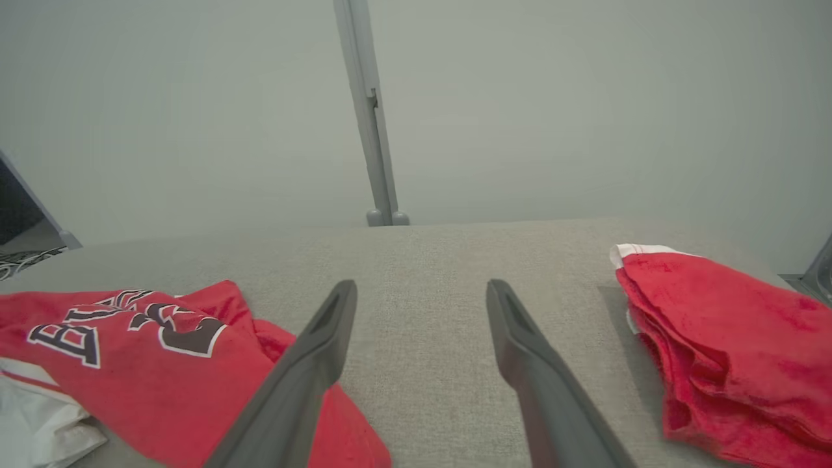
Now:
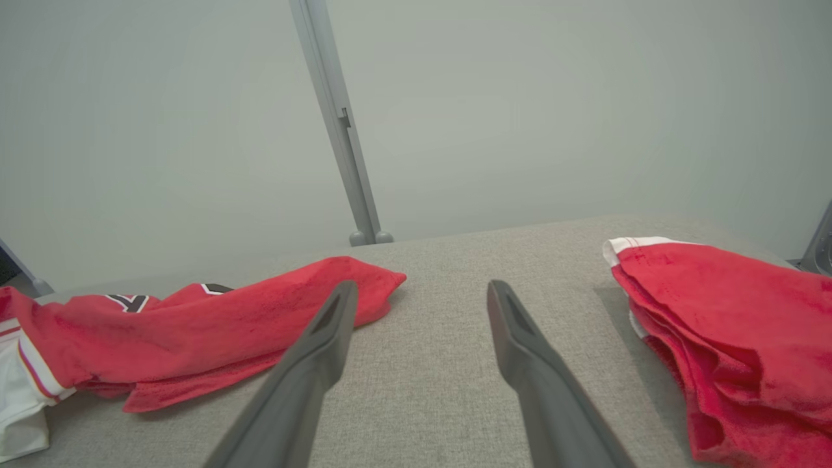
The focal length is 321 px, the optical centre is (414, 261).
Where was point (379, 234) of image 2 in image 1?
[396, 214]
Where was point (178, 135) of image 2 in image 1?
[209, 102]
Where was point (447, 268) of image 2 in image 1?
[464, 255]
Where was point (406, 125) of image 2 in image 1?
[432, 110]
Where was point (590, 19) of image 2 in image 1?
[625, 19]
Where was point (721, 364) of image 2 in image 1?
[697, 361]
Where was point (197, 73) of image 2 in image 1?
[232, 41]
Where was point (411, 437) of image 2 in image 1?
[429, 398]
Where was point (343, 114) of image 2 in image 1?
[372, 94]
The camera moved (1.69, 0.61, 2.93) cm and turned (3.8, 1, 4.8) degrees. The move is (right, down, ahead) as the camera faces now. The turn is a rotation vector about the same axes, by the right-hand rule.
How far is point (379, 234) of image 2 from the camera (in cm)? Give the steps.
Match in image 1: (396, 214)
Lens distortion: small
Without the rotation = (396, 214) rotated by (-3.8, -1, -4.8) degrees = (388, 237)
Disparity in x = 388 - 379 = 9 px, too small to triangulate
Depth by eye ≈ 74.3 cm
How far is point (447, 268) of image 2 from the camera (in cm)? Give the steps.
Match in image 1: (464, 255)
Lens distortion: small
Without the rotation = (464, 255) rotated by (-3.8, -1, -4.8) degrees = (459, 272)
Disparity in x = 459 - 447 = 12 px
Pixels from centre = 459 - 414 = 45 px
Depth = (focal length · move right - pixels from centre · move ahead) / disparity = (321 · 1.69 - 45 · 2.93) / 12 = (542.49 - 131.85) / 12 = 410.64 / 12 = 34.2 cm
